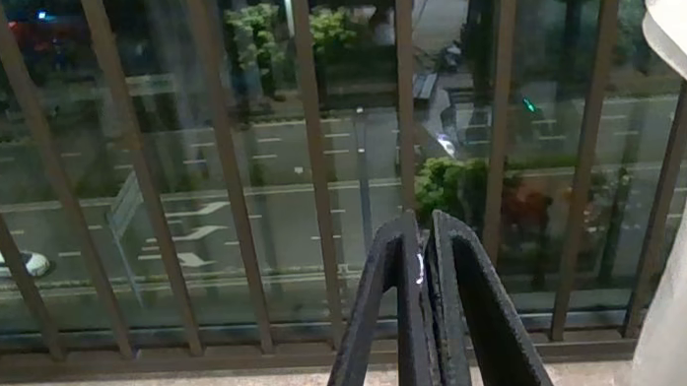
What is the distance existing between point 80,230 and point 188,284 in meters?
0.194

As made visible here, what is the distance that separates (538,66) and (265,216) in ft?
1.523

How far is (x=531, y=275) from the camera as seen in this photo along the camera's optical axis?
1.072 meters

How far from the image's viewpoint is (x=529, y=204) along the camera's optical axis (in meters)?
0.997

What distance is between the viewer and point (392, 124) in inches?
36.72

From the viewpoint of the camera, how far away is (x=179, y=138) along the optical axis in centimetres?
95.7

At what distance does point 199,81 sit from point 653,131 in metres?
0.649

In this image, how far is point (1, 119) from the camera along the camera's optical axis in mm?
952

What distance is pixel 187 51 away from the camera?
0.888 metres

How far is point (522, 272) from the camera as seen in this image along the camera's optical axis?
1.071 metres

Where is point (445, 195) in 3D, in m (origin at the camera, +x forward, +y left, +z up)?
(0.994, -0.158, -0.005)

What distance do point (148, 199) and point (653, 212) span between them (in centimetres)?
78.5

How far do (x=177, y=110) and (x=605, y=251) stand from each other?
0.708 metres

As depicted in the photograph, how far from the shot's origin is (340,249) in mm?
1051

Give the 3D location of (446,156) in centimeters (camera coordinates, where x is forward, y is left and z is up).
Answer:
(95.9, -15.5, 5.3)

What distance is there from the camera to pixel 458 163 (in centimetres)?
96.4

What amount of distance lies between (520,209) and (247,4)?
50.4cm

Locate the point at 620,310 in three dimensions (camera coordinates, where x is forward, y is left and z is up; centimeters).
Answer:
(109.9, -49.1, -20.8)
